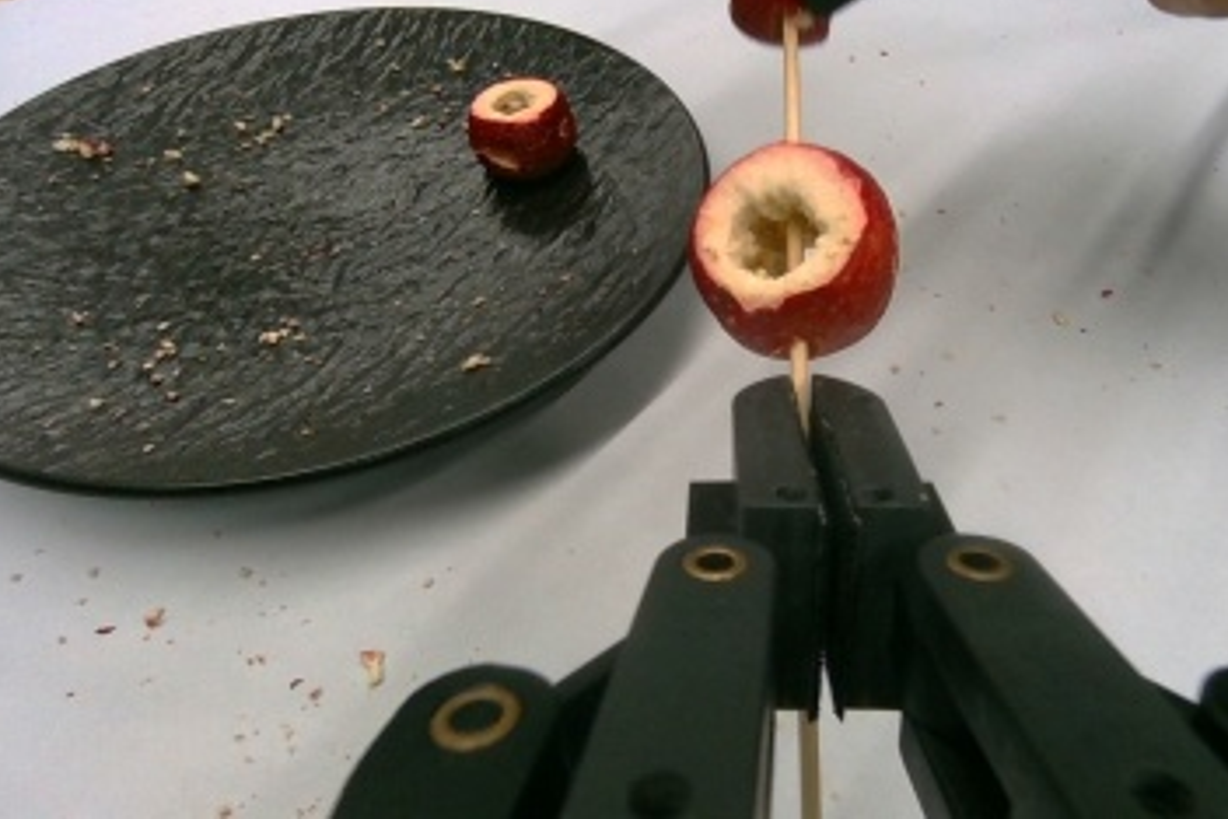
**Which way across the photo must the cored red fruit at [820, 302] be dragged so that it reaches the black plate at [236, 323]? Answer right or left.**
left

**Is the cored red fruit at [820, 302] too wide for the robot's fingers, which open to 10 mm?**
yes

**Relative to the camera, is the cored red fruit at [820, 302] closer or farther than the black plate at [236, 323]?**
closer

